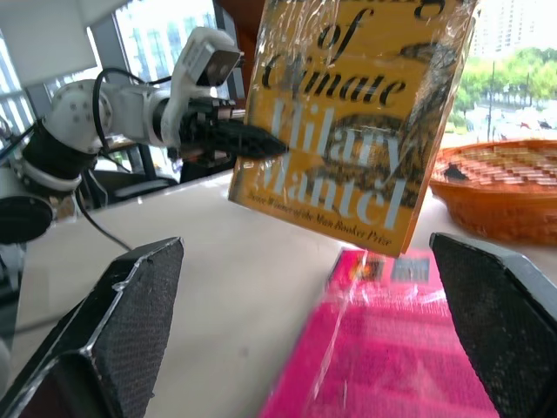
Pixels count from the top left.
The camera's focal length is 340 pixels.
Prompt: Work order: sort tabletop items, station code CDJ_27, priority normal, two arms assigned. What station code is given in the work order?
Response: CDJ_27

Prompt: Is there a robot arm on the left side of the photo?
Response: Yes, a robot arm is visible on the left.

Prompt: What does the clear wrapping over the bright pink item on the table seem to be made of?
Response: Clear plastic

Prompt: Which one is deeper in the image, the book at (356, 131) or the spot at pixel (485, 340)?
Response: book at (356, 131)

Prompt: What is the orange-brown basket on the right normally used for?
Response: It is normally used for holding or carrying things.

